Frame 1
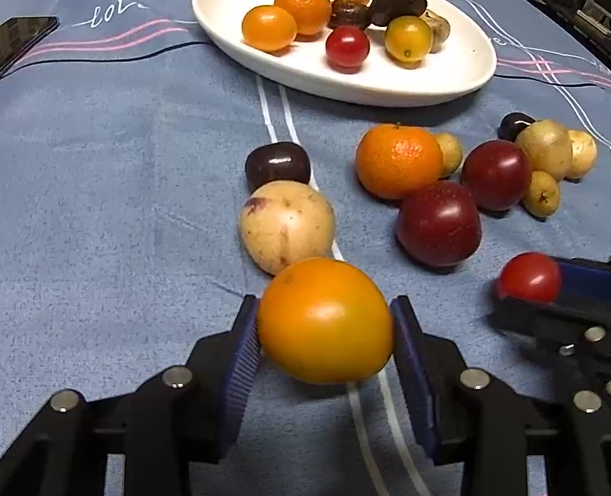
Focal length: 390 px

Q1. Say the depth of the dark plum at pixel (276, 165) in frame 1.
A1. 17.6 centimeters

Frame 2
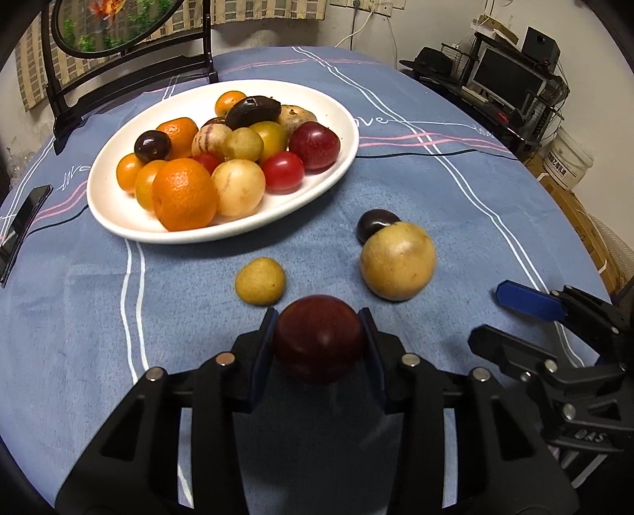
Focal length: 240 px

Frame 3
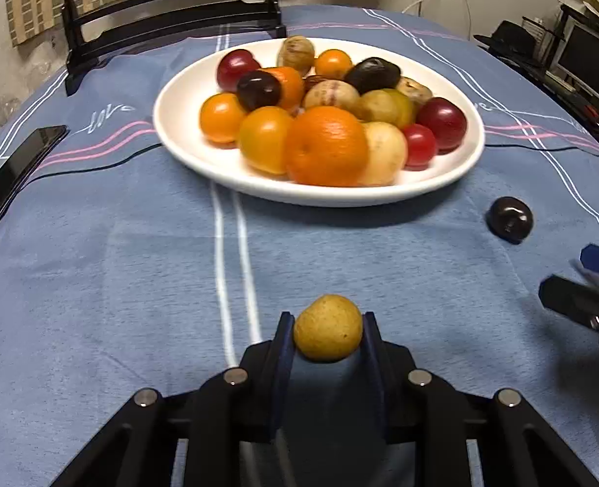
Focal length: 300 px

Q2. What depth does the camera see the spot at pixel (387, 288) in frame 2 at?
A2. 12.5 centimeters

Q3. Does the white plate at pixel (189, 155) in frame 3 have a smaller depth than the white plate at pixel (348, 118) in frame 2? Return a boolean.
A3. True

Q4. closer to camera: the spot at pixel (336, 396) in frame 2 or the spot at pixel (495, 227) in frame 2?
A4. The spot at pixel (336, 396) in frame 2

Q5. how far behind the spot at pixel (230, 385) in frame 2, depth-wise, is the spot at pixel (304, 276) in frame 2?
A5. 7.9 centimeters

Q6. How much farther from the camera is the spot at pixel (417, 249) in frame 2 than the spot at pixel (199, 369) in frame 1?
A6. 3.2 centimeters

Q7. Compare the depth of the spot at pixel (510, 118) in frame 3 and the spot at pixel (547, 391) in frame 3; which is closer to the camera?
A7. The spot at pixel (547, 391) in frame 3

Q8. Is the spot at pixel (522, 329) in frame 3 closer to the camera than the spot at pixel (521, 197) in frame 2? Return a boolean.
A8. True

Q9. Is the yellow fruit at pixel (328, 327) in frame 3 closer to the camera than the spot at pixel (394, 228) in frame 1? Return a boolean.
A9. True

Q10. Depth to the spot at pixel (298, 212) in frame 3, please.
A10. 16.8 centimeters

